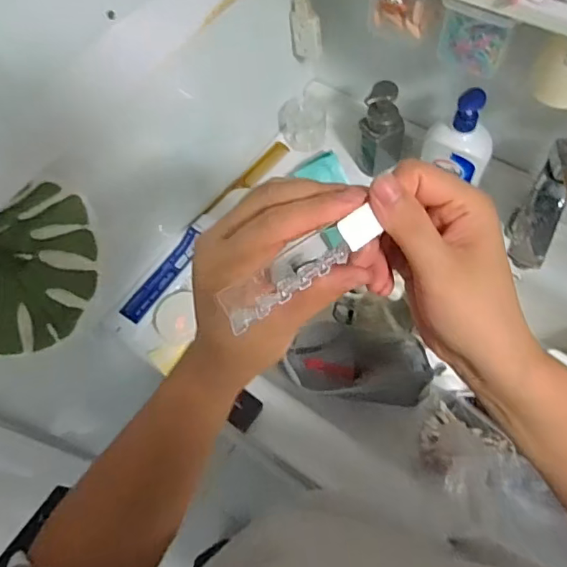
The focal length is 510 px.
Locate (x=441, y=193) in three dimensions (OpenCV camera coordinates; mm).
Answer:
(76, -45, 235)

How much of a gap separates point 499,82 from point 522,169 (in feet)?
0.435

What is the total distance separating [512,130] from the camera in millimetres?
695

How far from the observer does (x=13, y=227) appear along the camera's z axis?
447 mm

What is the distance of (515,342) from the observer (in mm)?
241

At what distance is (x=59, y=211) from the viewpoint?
47.4cm

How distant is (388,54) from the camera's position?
2.320ft

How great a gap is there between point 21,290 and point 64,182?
4.56 inches

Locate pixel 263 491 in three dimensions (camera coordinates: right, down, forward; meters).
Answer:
(-0.019, 0.213, 0.601)

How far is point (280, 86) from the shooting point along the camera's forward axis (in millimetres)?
738

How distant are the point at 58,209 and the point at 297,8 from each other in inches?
16.16

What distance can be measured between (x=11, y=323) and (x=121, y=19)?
0.301 metres

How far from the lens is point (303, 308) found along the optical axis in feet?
0.786

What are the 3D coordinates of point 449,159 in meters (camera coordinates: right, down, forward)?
(0.225, -0.172, 0.650)

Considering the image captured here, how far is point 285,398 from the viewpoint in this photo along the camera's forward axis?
0.646 metres

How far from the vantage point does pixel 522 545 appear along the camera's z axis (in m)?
0.553

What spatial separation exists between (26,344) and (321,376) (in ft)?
1.271

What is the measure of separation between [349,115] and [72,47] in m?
0.493
